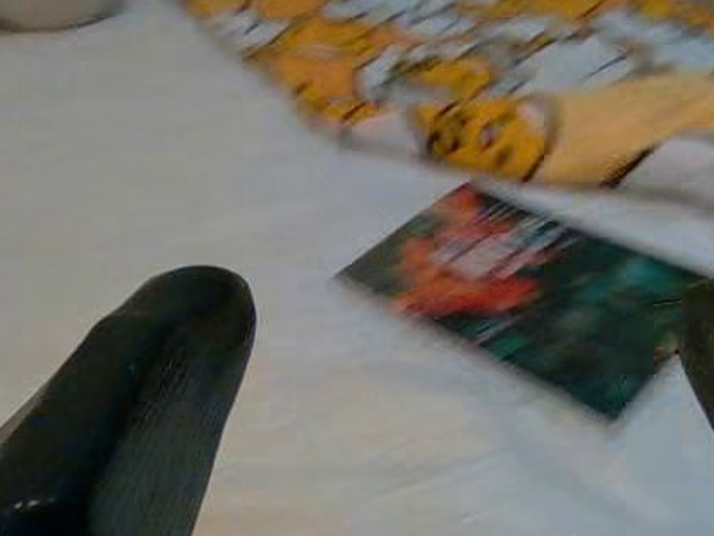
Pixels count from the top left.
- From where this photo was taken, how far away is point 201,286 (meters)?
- 0.093 meters
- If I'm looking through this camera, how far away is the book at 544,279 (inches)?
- 16.5 inches
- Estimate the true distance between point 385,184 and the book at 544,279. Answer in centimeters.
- 17.2 centimeters
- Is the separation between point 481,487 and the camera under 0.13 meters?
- no
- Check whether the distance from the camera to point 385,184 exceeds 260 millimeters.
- yes
